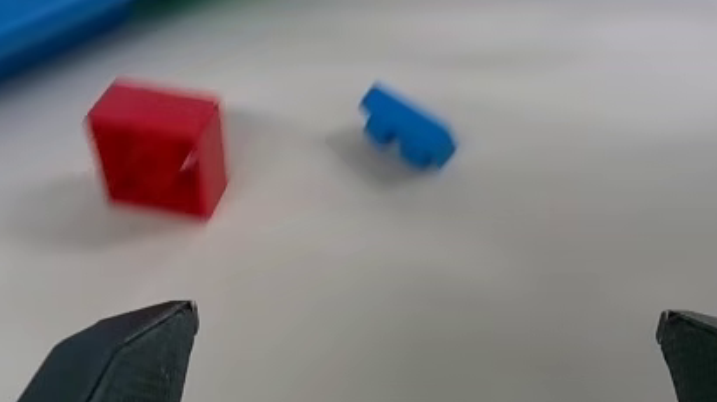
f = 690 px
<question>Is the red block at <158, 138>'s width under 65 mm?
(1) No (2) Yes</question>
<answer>2</answer>
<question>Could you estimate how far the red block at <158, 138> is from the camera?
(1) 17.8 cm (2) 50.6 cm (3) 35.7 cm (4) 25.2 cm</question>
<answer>1</answer>
